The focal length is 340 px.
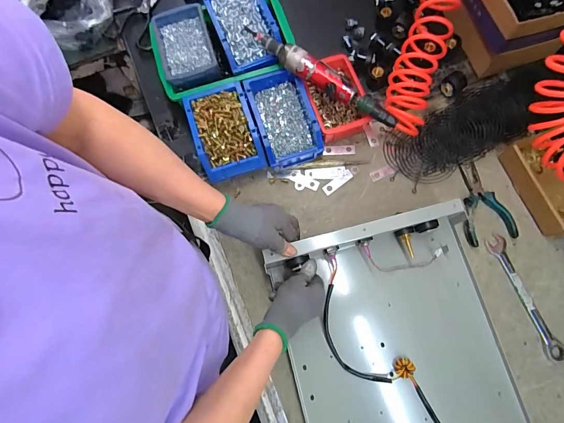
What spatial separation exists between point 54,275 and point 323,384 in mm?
440

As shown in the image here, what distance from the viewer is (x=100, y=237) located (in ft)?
0.864

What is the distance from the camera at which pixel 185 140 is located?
67.4 cm

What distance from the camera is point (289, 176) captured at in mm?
640

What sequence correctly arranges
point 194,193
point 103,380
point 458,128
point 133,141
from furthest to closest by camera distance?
point 458,128
point 194,193
point 133,141
point 103,380

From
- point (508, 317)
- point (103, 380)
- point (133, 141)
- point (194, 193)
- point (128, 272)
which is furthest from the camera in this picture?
point (508, 317)

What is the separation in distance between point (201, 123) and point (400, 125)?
341mm

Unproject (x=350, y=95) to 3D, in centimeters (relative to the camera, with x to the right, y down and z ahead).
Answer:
(11.7, -19.6, 57.6)

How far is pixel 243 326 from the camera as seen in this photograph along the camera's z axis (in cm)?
58.1

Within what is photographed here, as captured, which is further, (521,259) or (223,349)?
(521,259)

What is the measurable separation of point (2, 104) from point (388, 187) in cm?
54.1

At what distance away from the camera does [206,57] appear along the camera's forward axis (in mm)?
630

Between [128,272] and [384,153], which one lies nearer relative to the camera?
[128,272]

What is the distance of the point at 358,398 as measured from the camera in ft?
1.733

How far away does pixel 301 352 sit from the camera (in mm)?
546

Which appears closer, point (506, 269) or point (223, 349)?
point (223, 349)

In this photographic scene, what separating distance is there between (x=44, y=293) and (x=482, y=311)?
585 mm

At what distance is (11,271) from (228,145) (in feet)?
1.390

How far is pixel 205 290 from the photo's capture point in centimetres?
43.9

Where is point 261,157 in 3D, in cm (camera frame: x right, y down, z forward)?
(-3.5, -9.5, 60.9)

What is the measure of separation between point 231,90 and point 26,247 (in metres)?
0.463

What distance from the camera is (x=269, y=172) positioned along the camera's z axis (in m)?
0.646

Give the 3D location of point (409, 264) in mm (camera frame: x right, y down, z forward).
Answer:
(220, 91, 577)
